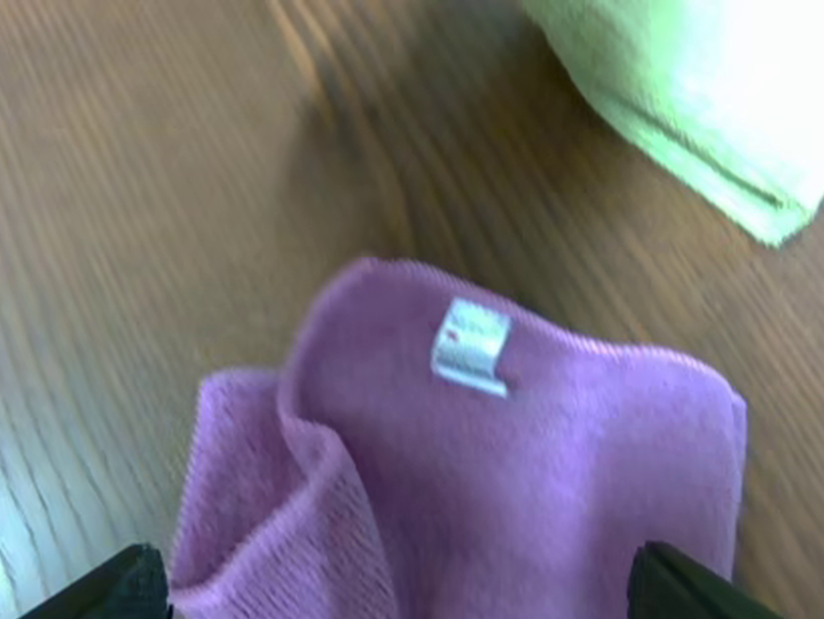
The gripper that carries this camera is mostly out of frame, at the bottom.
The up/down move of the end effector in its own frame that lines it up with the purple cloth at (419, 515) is 46 mm down.
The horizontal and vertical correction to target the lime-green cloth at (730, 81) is 137 mm to the right and 65 mm up.
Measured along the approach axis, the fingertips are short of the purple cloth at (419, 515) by 78 mm.
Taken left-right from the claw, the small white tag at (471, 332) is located 25 mm to the right.
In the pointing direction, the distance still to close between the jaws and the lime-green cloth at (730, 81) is 213 mm.
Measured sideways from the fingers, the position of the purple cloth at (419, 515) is 8 mm to the right.
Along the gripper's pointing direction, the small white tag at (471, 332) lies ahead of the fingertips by 114 mm.
